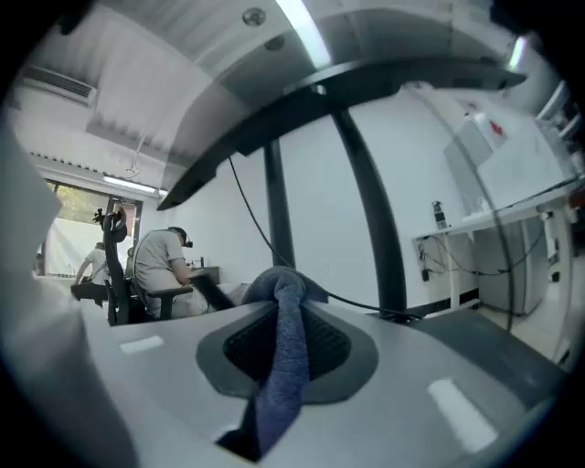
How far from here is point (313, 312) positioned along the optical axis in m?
0.08

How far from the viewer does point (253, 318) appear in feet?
0.23

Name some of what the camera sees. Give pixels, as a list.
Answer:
- cloth (285, 353)
